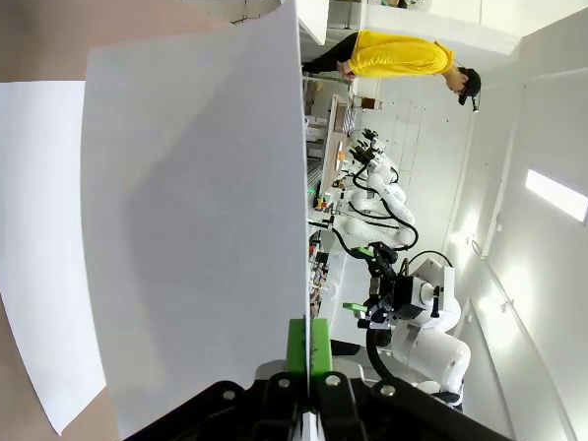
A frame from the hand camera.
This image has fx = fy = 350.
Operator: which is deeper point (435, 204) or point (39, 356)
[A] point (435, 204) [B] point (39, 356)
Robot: [A]
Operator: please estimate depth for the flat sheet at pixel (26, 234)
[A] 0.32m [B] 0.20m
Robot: [B]
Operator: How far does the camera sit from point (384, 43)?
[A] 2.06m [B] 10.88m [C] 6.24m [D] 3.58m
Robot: [A]
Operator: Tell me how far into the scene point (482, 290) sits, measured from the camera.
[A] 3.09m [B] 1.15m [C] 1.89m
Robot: [A]
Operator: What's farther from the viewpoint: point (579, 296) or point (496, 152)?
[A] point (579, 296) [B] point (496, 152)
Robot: [B]
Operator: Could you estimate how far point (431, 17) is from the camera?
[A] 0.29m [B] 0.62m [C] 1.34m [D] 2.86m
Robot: [D]
